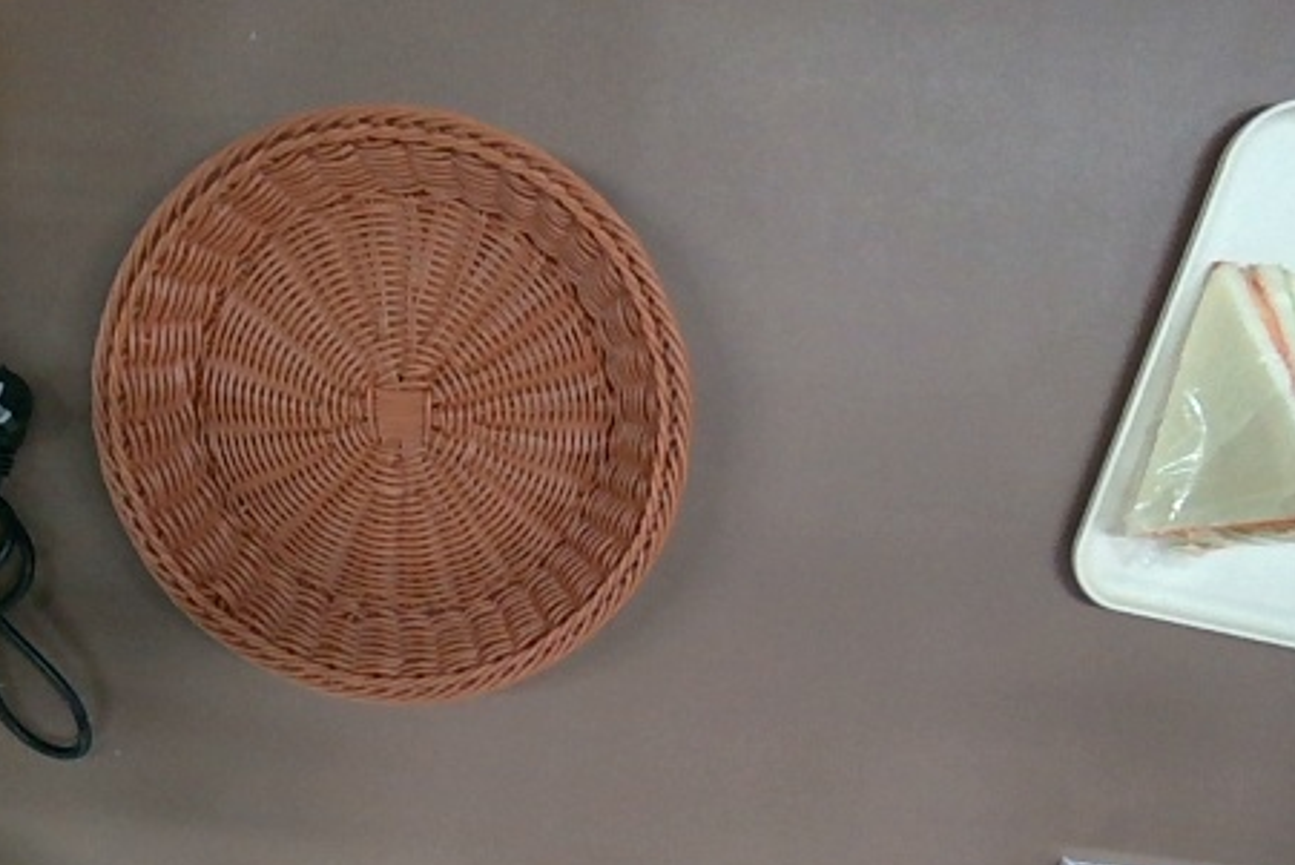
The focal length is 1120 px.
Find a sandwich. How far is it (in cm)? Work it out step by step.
Location: (1256, 452)
Endpoints: (1259, 265), (1259, 538)
Apparent size = 538 - 265 = 273 px
Physical size ≈ 14.0 cm
Depth = focal length · physical size / apparent size = 1120 · 14.0 / 273 = 57.4 cm
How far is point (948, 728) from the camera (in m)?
0.646
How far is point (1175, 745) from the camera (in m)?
0.646
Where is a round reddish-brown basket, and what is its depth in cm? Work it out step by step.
Location: (394, 380)
Endpoints: (96, 403), (690, 403)
Apparent size = 690 - 96 = 594 px
Physical size ≈ 29.1 cm
Depth = focal length · physical size / apparent size = 1120 · 29.1 / 594 = 54.9 cm
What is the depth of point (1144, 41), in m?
0.531
